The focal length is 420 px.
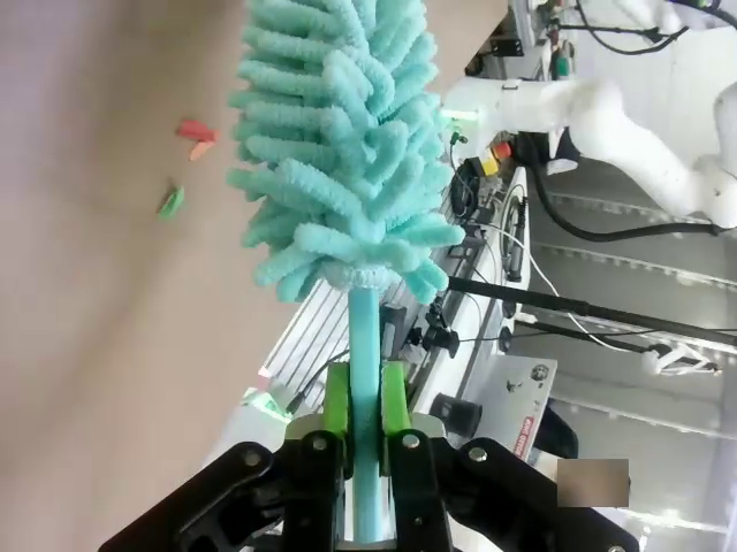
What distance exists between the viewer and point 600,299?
2768 mm

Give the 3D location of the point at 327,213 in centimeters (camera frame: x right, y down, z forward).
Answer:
(-1.2, -2.0, 11.7)

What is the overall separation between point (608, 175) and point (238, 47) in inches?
157.65

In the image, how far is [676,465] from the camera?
198.6cm

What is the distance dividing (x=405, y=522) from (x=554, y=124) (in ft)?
2.812

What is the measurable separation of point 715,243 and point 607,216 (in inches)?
40.48

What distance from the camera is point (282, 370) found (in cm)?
59.9

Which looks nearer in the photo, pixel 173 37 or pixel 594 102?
pixel 173 37

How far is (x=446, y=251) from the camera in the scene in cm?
104.5

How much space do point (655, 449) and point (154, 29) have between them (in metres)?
3.011

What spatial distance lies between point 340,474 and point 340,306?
59.1 cm

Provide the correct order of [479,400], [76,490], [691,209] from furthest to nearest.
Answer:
[479,400]
[691,209]
[76,490]

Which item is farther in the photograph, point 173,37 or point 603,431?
point 603,431

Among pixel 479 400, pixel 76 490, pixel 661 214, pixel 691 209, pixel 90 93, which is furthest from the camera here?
pixel 661 214

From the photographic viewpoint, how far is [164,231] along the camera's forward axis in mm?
251

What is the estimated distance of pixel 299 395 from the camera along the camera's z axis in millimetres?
603

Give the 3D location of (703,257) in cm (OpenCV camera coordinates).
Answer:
(267.9, -20.3, 259.0)

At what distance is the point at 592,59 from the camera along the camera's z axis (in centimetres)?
280.7

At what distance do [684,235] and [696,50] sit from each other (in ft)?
5.127

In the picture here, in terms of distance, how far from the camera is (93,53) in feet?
0.576

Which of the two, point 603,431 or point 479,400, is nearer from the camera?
point 479,400

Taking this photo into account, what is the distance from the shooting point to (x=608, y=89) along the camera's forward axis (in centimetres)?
67.3

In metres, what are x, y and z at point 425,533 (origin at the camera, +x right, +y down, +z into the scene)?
(0.012, 0.054, 0.078)
